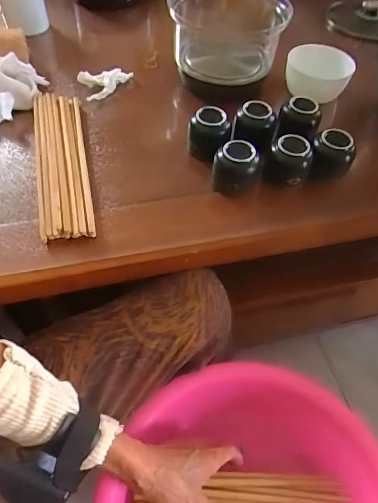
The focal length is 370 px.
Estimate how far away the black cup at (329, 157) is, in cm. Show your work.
Endpoints: (332, 128), (332, 179)
Actual size ≈ 6.2 cm
Apparent size = 179 − 128 = 51 px
Distance from the camera = focal length × actual size / apparent size = 370 × 6.2 / 51 = 45.0 cm
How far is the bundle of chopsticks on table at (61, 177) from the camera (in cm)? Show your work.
Endpoints: (53, 93), (68, 238)
Actual size ≈ 17.7 cm
Apparent size = √((68 − 53)² + (238 − 93)²) = 146 px
Distance from the camera = focal length × actual size / apparent size = 370 × 17.7 / 146 = 44.9 cm
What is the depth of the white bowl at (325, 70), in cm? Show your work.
Endpoints: (285, 69), (356, 69)
Actual size ≈ 10.7 cm
Apparent size = 356 − 285 = 71 px
Distance from the camera = focal length × actual size / apparent size = 370 × 10.7 / 71 = 55.8 cm
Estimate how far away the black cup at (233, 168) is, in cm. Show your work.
Endpoints: (235, 140), (235, 196)
Actual size ≈ 6.5 cm
Apparent size = 196 − 140 = 56 px
Distance from the camera = focal length × actual size / apparent size = 370 × 6.5 / 56 = 42.9 cm
